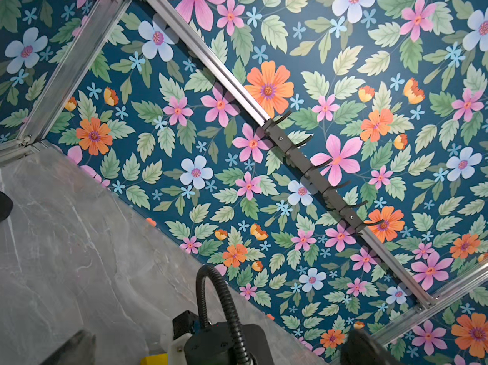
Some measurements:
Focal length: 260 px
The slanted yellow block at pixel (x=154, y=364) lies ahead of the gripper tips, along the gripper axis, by 0.192 metres.
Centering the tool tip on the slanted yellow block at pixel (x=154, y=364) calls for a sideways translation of 0.113 metres to the left.
